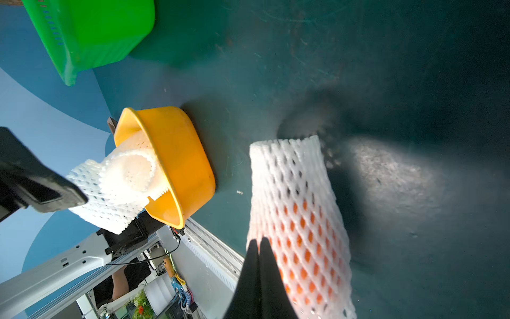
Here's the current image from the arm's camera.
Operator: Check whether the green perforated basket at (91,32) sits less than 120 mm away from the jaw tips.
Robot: Nope
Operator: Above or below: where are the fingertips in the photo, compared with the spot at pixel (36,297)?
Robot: Above
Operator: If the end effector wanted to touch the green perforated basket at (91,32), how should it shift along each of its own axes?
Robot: 163 mm to the left / 105 mm up / 140 mm forward
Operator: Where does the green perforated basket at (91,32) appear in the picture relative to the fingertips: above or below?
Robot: Above
